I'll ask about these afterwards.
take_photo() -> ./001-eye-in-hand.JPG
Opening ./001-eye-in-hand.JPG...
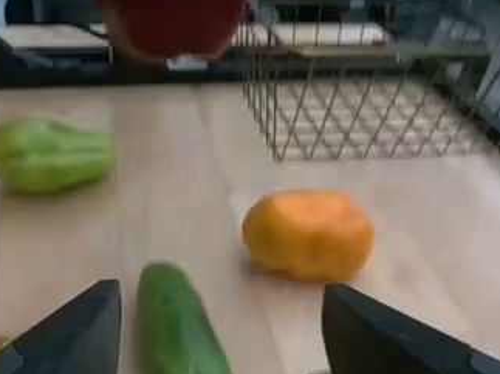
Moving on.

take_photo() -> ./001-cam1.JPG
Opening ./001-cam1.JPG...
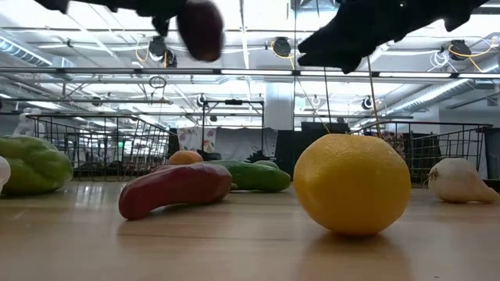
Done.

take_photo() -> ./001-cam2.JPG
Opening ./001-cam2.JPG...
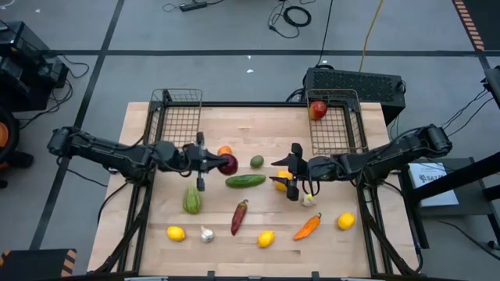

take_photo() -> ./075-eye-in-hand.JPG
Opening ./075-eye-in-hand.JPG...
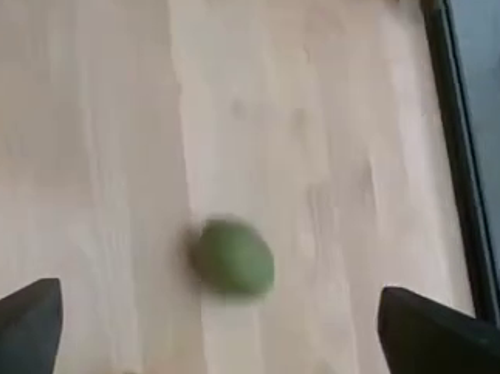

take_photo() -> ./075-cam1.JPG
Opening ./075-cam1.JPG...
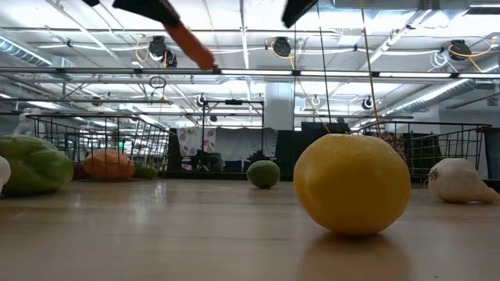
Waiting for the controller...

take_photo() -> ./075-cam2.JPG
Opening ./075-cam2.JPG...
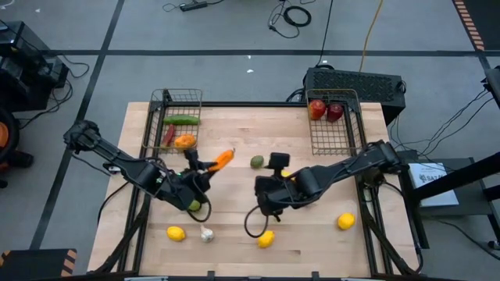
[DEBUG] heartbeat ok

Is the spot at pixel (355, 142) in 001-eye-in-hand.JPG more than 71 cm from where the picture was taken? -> No
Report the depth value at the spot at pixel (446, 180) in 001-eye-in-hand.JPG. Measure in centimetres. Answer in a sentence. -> The camera sees the spot at pixel (446, 180) in 001-eye-in-hand.JPG at a depth of 50.8 cm.
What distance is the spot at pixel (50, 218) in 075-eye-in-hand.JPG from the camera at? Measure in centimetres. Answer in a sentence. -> From the lens, the spot at pixel (50, 218) in 075-eye-in-hand.JPG is about 29.8 cm away.
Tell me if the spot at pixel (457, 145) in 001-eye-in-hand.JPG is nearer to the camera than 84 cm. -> Yes
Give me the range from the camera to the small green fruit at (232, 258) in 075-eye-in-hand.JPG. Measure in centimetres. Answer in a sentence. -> The distance from the camera to the small green fruit at (232, 258) in 075-eye-in-hand.JPG is 32.3 cm.
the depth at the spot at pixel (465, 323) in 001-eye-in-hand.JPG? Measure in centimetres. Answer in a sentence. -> The camera's distance to the spot at pixel (465, 323) in 001-eye-in-hand.JPG comes out to 36.7 cm.
